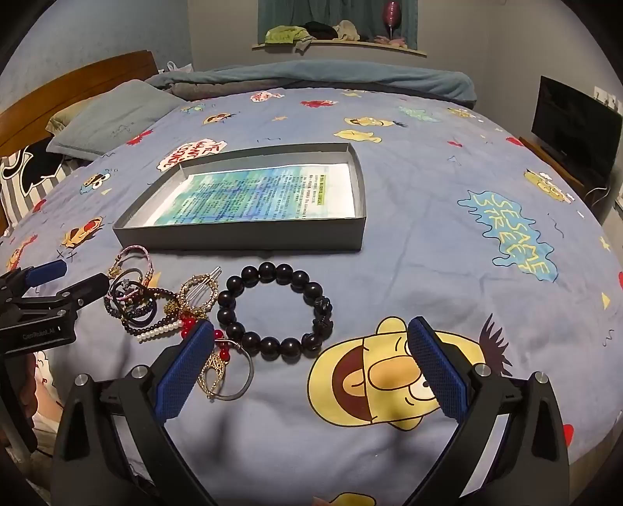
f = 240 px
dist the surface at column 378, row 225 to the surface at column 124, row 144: 0.852 m
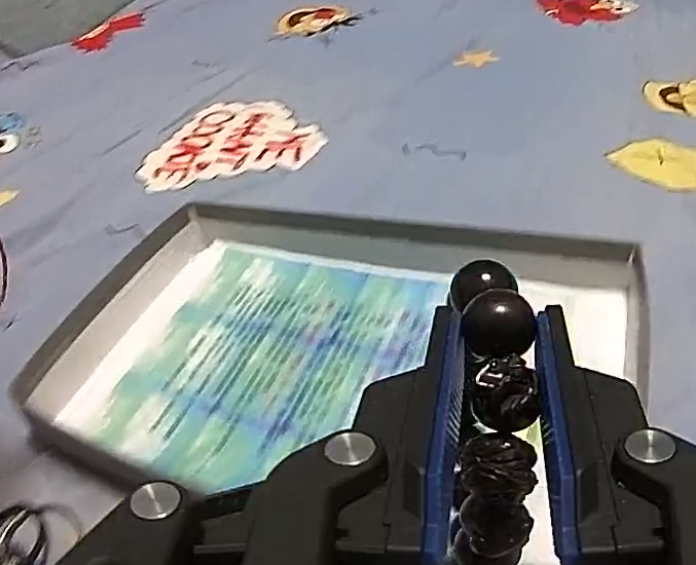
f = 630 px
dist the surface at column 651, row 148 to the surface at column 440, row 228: 0.209 m
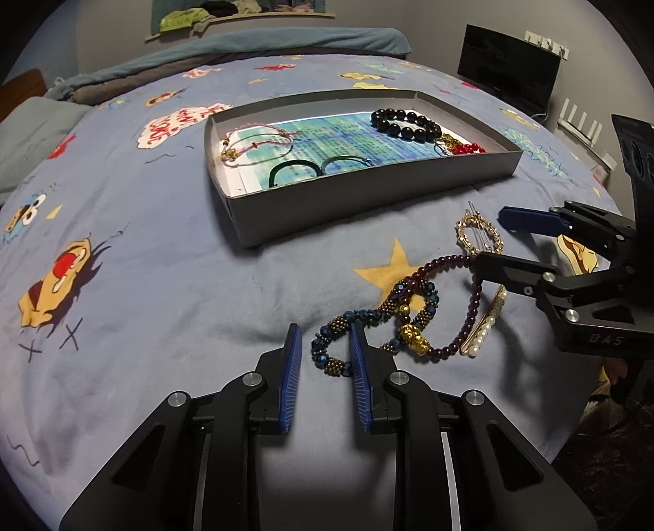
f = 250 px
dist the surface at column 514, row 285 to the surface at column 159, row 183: 0.278 m
